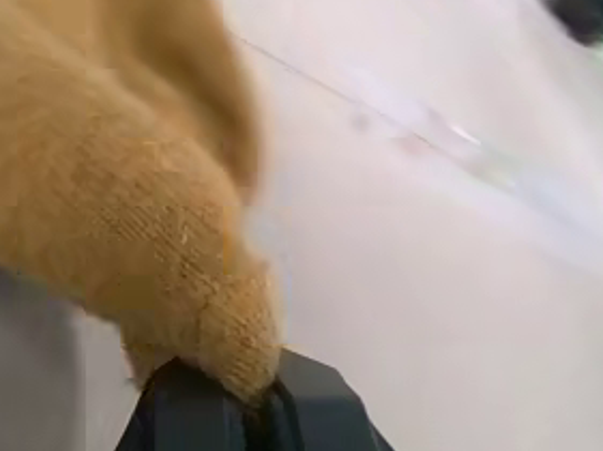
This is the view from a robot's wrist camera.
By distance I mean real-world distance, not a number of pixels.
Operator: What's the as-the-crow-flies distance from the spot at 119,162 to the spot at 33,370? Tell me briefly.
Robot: Around 6.2 cm, point to point.
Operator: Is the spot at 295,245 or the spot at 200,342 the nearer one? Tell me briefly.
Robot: The spot at 200,342 sits closer.
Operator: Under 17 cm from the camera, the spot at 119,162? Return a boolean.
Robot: true
